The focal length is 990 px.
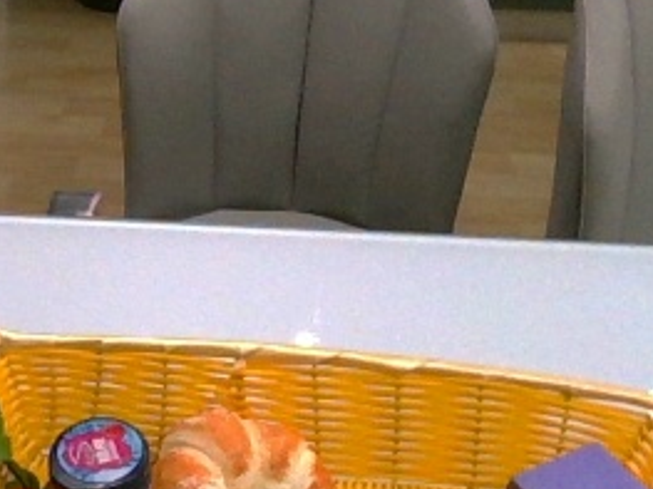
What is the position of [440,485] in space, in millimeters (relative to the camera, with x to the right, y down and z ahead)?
(62, 134, 566)

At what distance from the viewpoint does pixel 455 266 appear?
0.818m

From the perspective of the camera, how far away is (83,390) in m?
0.535

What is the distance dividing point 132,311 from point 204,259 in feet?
0.306

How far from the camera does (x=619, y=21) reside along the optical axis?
39.94 inches

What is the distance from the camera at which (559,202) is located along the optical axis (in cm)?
106.4

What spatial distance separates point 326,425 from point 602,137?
56.9cm

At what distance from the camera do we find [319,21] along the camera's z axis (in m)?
1.059

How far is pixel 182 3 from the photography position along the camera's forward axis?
1.012 m

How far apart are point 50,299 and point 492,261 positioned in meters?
0.355

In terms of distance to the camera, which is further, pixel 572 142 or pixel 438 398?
pixel 572 142

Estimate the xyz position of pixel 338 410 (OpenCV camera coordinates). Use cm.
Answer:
(0.6, 9.2, 55.5)

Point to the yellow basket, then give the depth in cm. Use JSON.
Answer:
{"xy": [366, 385], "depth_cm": 55.3}

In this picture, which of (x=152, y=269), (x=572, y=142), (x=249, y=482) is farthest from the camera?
(x=572, y=142)

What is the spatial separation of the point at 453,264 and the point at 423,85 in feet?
0.930

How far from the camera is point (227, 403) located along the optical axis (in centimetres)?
54.6

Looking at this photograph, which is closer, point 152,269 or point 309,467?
point 309,467

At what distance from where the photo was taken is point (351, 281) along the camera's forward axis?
0.775 metres
